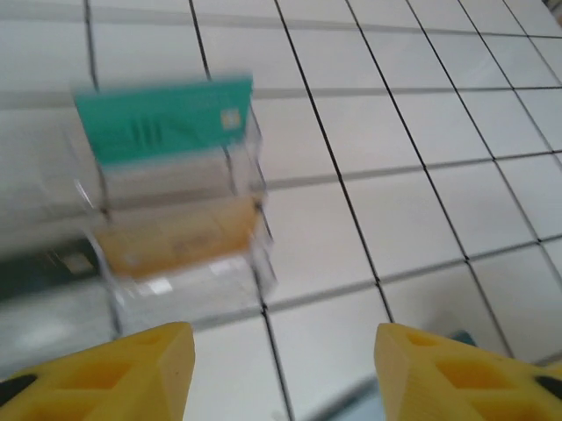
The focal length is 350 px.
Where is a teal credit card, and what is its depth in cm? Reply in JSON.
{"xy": [149, 123], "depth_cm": 17.7}
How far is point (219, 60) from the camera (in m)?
0.340
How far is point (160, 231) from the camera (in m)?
0.190
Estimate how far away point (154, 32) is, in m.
0.334
